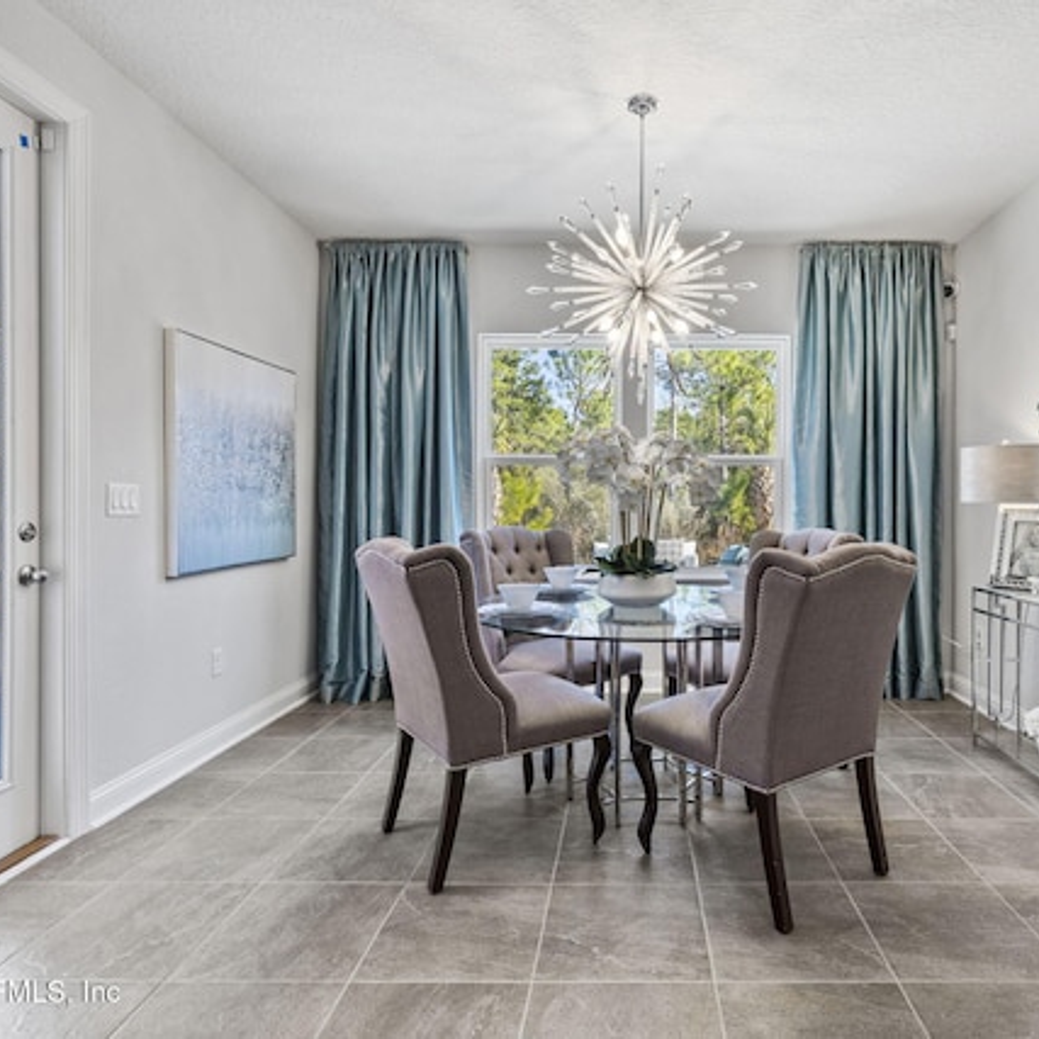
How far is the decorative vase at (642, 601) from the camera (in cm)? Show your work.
Opposite edges: (597, 591), (677, 588)
Actual size ≈ 26.1 cm
Apparent size = √((677 - 597)² + (591 - 588)²) = 80 px
Focal length ≈ 760 px
Distance = focal length · actual size / apparent size = 760 · 26.1 / 80 = 247.9 cm
